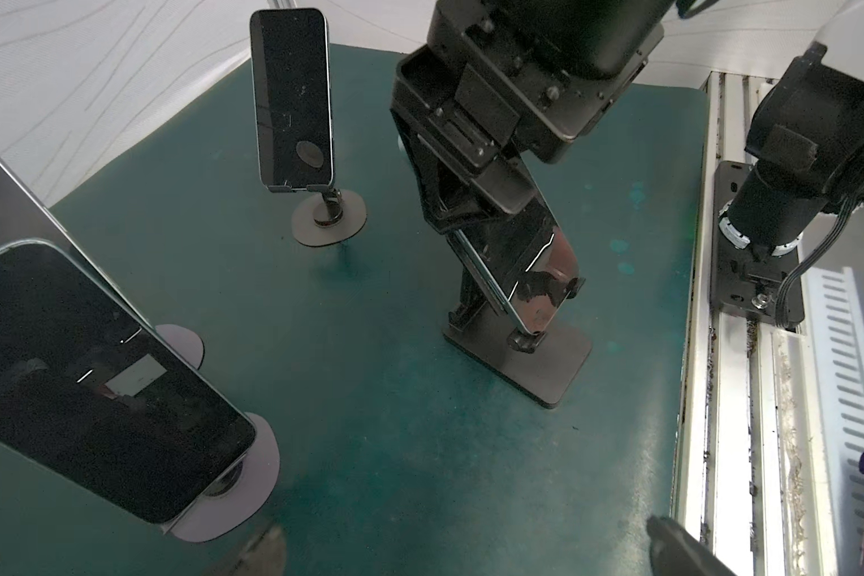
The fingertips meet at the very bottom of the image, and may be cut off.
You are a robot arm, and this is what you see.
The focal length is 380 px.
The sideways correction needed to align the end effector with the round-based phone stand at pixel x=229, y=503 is 17 centimeters to the left.
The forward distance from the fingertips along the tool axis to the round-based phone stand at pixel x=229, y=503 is 12 centimeters.
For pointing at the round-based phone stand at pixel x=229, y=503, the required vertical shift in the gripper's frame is down.
